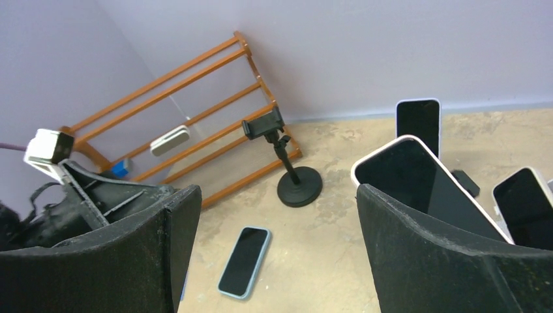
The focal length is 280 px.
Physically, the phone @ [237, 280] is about 150 millimeters in length.
